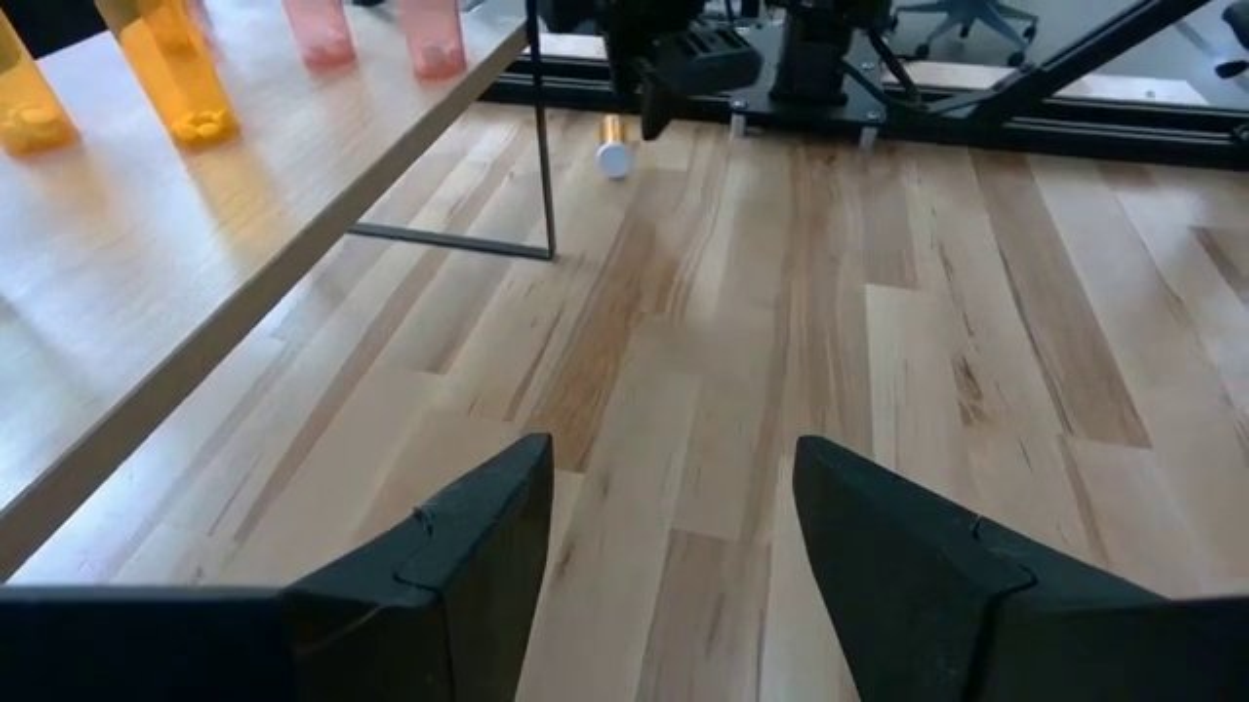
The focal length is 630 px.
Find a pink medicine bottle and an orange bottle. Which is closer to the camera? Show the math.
Pink medicine bottle: pixel (426, 36), depth ≈ 25.3 cm
Orange bottle: pixel (192, 116), depth ≈ 21.9 cm
Depths: 21.9 < 25.3
Closer to the camera: orange bottle
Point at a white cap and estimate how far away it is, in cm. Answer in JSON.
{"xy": [613, 156], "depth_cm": 48.1}
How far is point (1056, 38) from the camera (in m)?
2.667
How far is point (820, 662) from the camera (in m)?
0.236
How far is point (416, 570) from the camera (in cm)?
6.1
